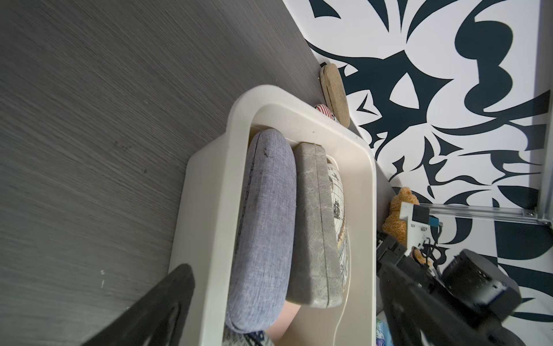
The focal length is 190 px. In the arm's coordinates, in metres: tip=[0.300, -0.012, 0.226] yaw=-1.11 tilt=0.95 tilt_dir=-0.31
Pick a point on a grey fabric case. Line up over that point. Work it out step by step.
Grey fabric case: pixel (315, 276)
Going straight down, the gripper lands at: (166, 229)
Gap right in the image ≈ 0.078 m
Gap up in the image ≈ -0.030 m
Image right, in the arm's axes = (cos(yaw), sin(yaw)) = (cos(-1.11), sin(-1.11)) = (0.445, -0.896)
Image up, in the arm's axes = (-sin(yaw), cos(yaw)) = (0.896, 0.445)
Move = gap right · image right + gap up · image up = 0.078 · (0.445, -0.896) + (-0.030) · (0.896, 0.445) = (0.008, -0.083) m
New position = tip + move = (0.300, -0.012) + (0.008, -0.083) = (0.308, -0.095) m
Distance to move = √(0.008² + (-0.083)²) = 0.083 m
Lined up to begin with (within 0.02 m)? 0.083 ≥ 0.02, so no
